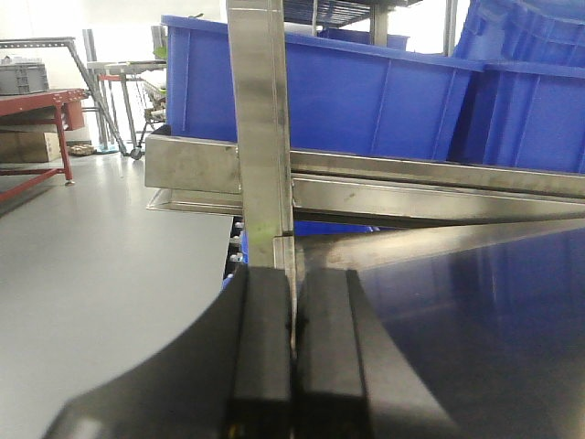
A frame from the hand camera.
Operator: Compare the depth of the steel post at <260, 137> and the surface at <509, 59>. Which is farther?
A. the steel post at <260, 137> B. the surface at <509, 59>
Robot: B.
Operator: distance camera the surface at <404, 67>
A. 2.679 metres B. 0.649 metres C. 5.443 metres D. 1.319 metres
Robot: B.
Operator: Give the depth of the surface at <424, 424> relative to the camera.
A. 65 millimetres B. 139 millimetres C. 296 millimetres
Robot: A.
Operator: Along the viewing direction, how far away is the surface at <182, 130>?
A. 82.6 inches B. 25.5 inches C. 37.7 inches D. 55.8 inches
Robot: B.
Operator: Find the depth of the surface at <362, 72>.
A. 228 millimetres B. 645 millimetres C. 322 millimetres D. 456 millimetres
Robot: B.
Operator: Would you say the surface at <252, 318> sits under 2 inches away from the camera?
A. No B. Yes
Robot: A.
